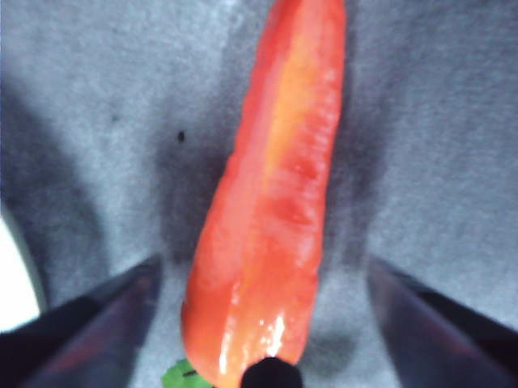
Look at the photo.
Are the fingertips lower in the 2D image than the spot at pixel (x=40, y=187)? Yes.
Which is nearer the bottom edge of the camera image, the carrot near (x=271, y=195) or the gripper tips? The gripper tips.
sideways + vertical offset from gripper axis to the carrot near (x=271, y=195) Right: 2 mm / up: 33 mm.
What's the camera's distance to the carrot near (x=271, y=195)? 107 mm.
